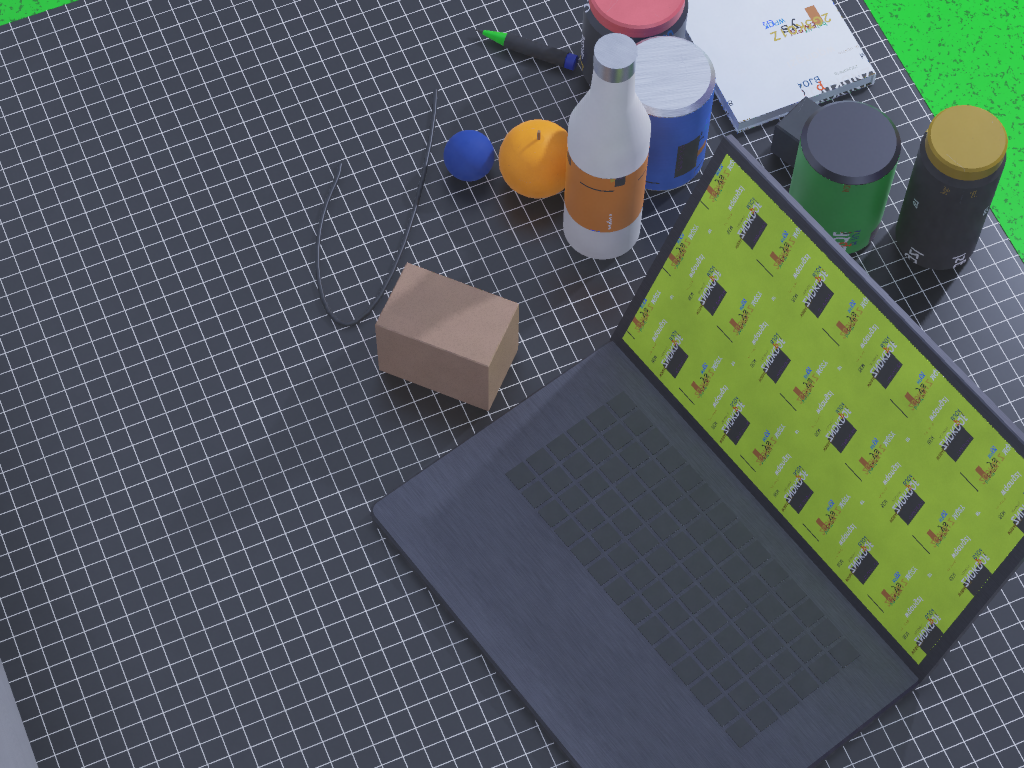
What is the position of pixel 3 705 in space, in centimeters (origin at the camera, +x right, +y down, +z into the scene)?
(-32.4, 20.5, 148.3)

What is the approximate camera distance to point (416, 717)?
1622 mm

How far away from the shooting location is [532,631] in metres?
1.64

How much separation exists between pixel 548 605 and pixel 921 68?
1267 millimetres

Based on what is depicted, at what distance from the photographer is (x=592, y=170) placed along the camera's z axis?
1.69 meters

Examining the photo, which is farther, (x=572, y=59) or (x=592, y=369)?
(x=572, y=59)

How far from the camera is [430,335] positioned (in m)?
1.68

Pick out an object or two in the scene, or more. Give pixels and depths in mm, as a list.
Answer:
- ball (469,155): 1794 mm
- box (447,336): 1681 mm

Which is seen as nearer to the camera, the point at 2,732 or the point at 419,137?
the point at 2,732

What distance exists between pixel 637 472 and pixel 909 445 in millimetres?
219

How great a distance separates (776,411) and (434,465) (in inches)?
9.92

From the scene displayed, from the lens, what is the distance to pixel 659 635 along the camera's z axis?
5.374ft

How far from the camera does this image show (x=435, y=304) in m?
1.69

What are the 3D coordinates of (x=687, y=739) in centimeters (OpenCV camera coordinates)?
(12.1, 24.5, 160.4)

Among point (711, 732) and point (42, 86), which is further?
point (42, 86)

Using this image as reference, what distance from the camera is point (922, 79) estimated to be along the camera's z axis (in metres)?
2.70

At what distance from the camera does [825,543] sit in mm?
1651

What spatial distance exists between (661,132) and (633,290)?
12.4cm
